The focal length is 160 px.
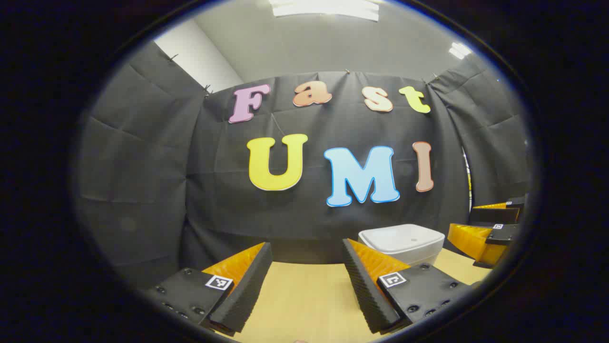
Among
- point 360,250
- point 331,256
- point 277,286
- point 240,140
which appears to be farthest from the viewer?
point 240,140

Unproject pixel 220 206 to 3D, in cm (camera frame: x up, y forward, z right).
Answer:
(-21.0, 83.0, -51.1)

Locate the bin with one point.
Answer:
(404, 243)

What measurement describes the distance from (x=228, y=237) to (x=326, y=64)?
2.46m

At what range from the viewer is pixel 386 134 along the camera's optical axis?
80.3 centimetres

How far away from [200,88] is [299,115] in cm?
109.7

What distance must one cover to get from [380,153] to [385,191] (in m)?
0.25

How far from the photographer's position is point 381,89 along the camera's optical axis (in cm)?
85.0

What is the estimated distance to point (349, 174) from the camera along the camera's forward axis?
2.552 feet

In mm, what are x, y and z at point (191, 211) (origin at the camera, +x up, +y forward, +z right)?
(-286, 842, -785)

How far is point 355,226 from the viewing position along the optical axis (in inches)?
29.24

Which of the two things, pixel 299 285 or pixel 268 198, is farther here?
pixel 268 198

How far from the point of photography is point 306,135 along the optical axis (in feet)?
2.78

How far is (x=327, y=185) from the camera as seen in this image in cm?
79.6

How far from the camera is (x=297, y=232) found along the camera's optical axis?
77.3 centimetres

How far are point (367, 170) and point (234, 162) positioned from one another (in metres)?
0.78

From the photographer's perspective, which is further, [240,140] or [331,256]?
[240,140]

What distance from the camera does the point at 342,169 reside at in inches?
30.89
